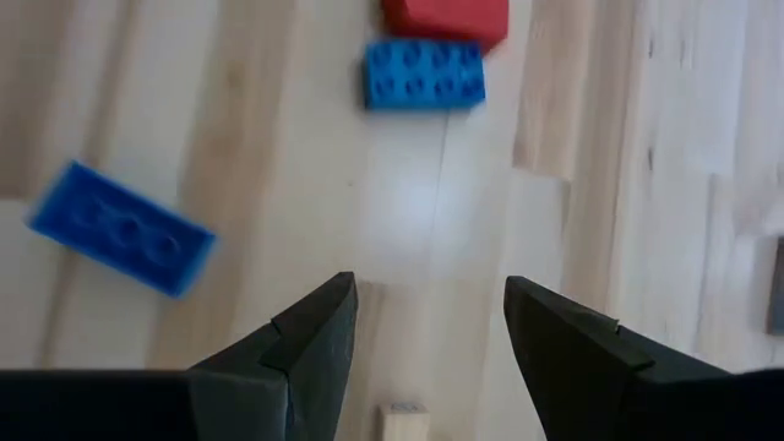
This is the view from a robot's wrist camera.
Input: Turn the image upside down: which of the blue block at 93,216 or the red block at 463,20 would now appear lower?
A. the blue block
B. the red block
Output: B
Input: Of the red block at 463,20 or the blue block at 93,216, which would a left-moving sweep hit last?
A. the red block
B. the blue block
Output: B
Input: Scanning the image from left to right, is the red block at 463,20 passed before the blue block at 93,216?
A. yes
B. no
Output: B
